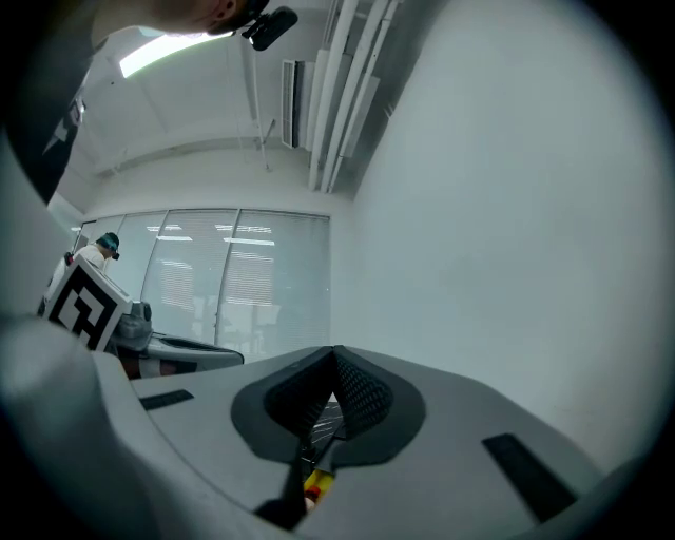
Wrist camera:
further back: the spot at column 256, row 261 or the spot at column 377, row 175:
the spot at column 256, row 261
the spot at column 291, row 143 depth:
5 feet
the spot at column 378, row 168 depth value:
4 feet
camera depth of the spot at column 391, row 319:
3 feet
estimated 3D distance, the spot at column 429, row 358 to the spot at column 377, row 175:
5 feet
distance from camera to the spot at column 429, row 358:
2 feet
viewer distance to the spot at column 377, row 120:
4 feet
